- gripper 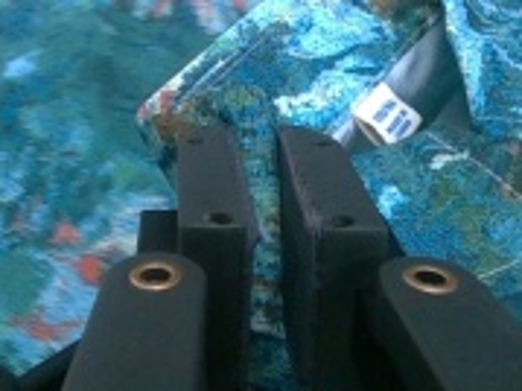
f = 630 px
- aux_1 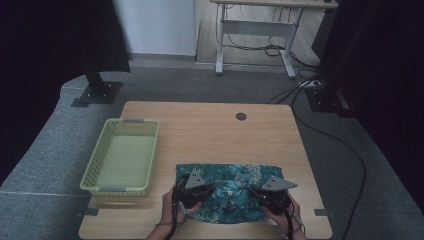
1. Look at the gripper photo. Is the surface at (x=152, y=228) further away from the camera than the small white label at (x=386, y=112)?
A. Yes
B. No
B.
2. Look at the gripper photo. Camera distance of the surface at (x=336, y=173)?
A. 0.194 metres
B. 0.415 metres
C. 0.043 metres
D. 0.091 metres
D.
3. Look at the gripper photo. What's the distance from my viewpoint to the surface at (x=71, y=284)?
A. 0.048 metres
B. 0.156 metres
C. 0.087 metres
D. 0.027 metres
B.
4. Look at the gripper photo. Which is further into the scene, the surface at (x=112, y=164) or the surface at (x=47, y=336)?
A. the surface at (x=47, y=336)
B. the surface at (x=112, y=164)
B.
